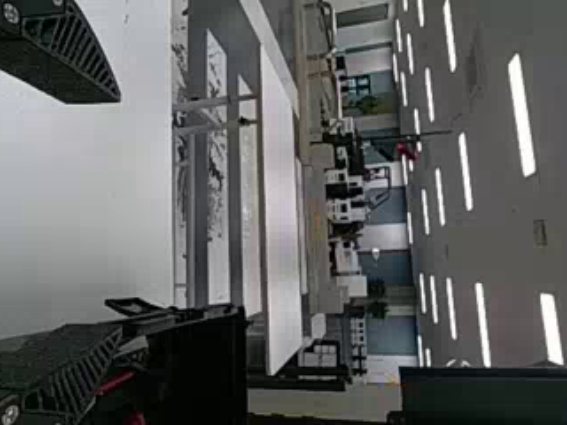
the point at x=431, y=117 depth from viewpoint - 8.7 m
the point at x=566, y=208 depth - 3.4 m
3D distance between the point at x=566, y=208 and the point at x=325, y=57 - 5.5 m
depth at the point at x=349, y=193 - 9.8 m
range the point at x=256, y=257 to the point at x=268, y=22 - 3.2 m
